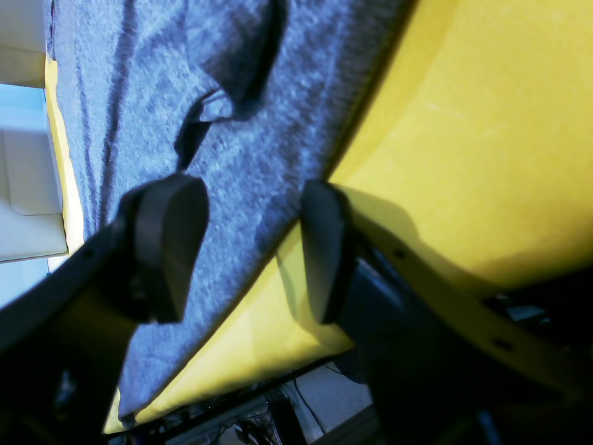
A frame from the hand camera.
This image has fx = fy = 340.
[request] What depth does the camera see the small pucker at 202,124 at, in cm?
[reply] Roughly 17.3 cm
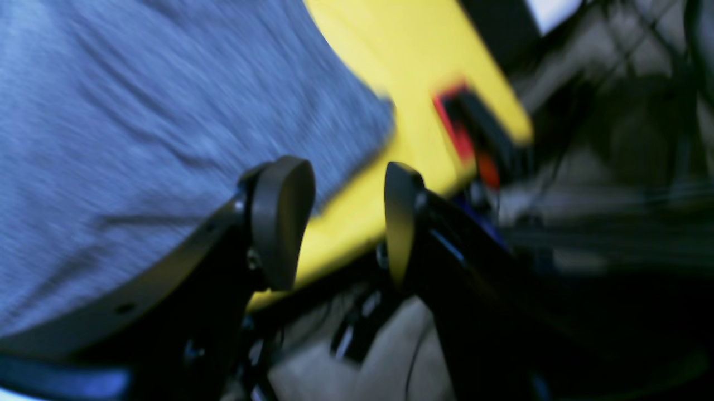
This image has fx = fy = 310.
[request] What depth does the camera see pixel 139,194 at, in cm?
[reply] Roughly 25.1 cm
